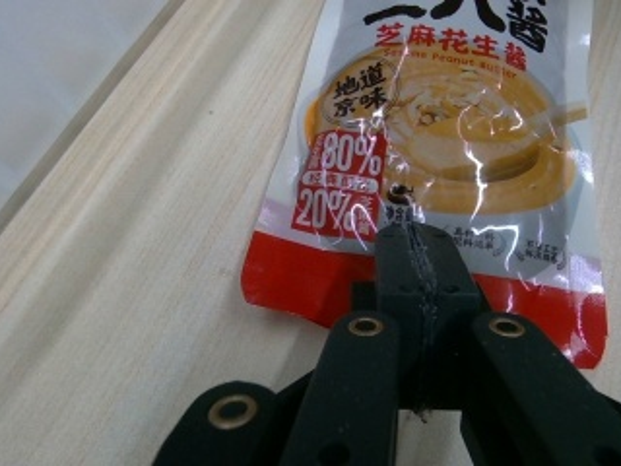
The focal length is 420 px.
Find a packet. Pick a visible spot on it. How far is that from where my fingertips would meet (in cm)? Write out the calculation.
Where the fingertips would meet: pixel (408, 261), depth: about 11.4 cm
Packet: pixel (437, 140), depth: about 11.4 cm
Forward = object depth - fingertip depth = 11.4 - 11.4 = 0.0 cm
Right of the fingertips: about 0.8 cm
Down from the fingertips: about -3.2 cm
Distance = sqrt(forward^2 + right^2 + down^2) = sqrt(0.0^2 + 0.8^2 + (-3.2)^2) = 3.3 cm
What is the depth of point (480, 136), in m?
0.12
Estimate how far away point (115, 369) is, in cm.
10.1
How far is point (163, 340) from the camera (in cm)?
10.5
